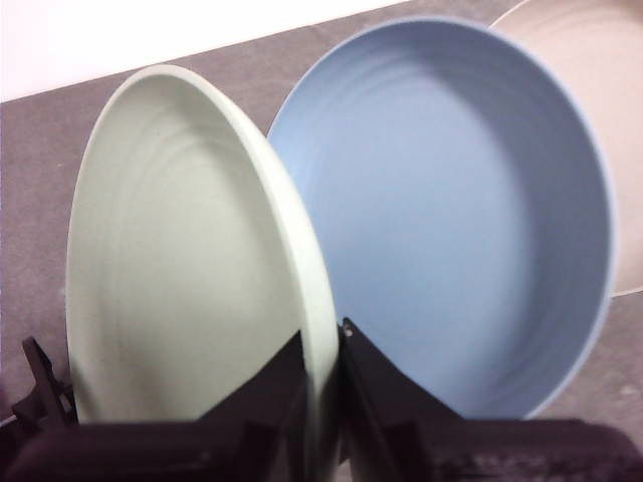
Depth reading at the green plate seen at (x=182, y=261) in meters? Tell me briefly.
Looks like 0.183 m.
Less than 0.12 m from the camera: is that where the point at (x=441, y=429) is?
yes
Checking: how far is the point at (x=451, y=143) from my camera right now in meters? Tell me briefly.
I'd say 0.211 m.
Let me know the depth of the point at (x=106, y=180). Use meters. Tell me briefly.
That's 0.200 m.
